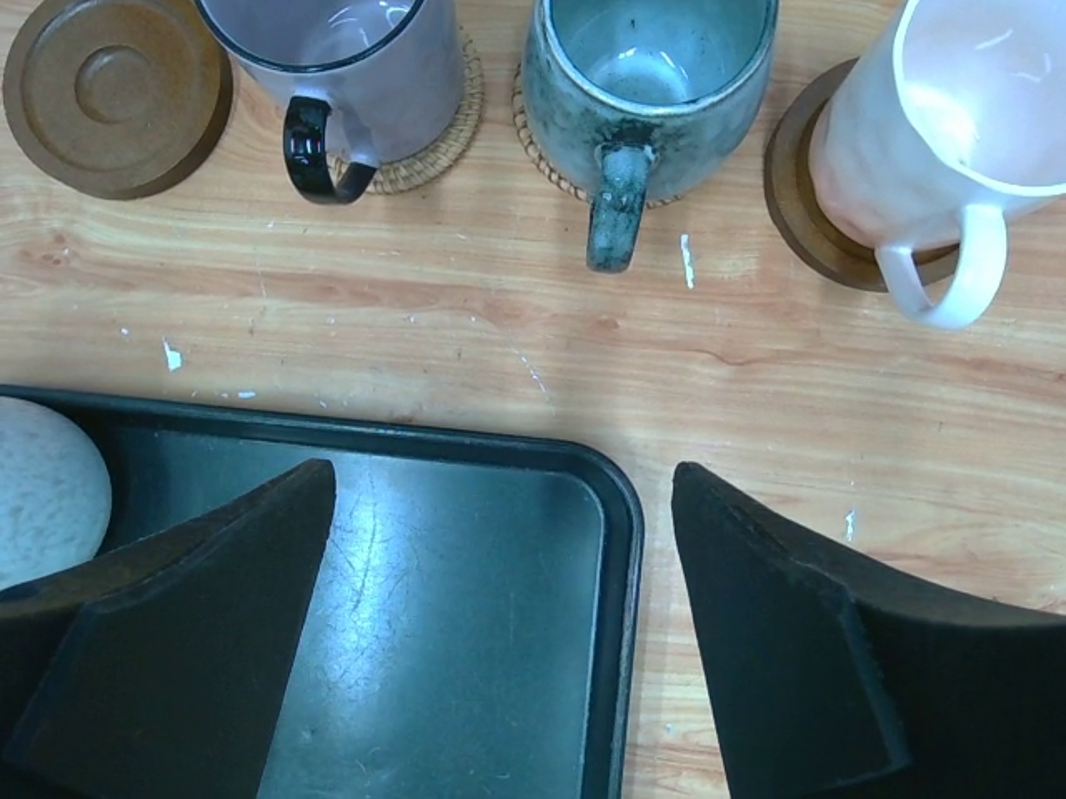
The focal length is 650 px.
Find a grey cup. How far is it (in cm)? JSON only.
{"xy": [663, 87], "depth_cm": 29.2}
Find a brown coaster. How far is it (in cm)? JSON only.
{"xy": [823, 248], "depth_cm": 29.1}
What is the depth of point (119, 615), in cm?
7.2
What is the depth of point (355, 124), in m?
0.25
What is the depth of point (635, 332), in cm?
30.4
